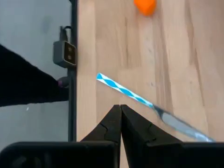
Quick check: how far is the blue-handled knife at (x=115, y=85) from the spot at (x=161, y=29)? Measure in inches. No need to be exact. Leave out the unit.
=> 5
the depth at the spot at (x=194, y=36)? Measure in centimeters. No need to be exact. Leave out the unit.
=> 26
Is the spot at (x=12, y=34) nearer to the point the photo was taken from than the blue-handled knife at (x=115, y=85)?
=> no
